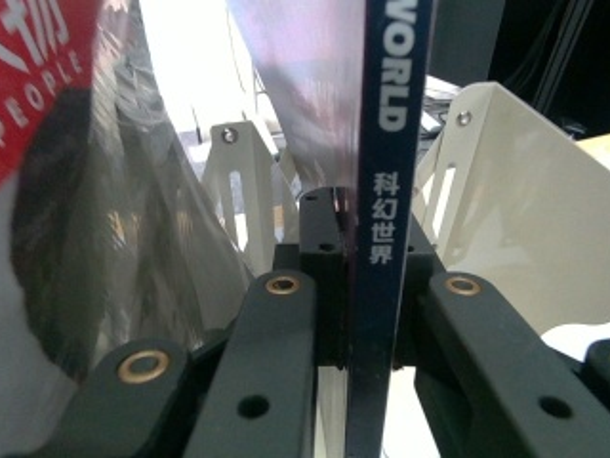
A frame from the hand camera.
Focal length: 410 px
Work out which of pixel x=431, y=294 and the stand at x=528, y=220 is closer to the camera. The nearer one is pixel x=431, y=294.
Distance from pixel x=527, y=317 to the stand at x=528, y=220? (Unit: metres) Best guess: 0.056 m.
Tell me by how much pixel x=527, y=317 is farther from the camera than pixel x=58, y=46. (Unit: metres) 0.107 m.
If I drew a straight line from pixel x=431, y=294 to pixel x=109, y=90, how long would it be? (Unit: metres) Estimated: 0.136 m.
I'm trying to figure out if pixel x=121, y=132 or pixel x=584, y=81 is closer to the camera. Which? Pixel x=121, y=132 is the nearer one.
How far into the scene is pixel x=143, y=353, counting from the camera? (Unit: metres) Roughly 0.064 m.
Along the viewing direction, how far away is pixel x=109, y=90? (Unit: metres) About 0.151 m.
